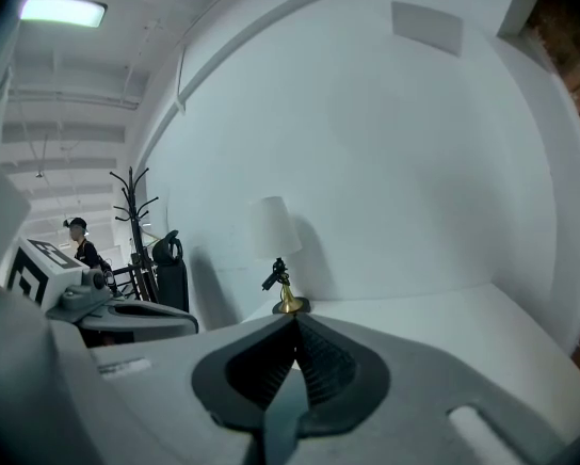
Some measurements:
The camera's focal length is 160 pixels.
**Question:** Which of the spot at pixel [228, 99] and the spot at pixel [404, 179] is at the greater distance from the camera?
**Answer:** The spot at pixel [228, 99]

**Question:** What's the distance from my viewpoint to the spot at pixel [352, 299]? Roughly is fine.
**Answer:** Approximately 20 inches

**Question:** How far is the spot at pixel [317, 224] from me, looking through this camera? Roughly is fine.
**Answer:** Approximately 21 inches

